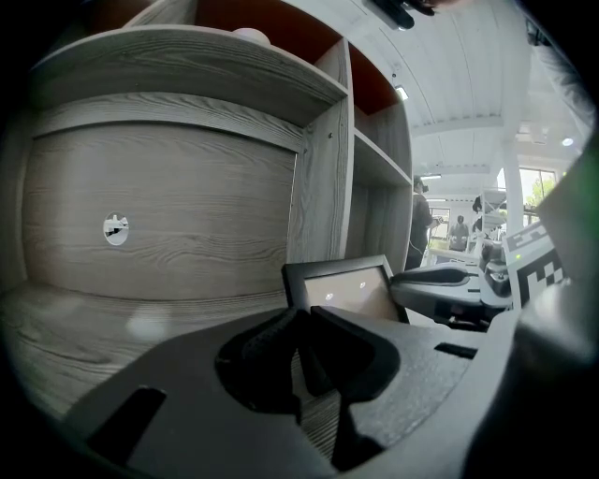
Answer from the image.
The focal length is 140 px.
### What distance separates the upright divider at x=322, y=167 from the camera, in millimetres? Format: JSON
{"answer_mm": 194}

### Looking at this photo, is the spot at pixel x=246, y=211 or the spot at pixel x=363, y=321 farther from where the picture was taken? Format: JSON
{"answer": "spot at pixel x=246, y=211"}

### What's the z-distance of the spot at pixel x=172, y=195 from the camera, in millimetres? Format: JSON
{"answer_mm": 164}

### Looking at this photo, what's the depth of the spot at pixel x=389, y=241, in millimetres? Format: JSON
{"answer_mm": 342}

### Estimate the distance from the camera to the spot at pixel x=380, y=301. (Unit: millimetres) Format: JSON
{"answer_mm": 140}

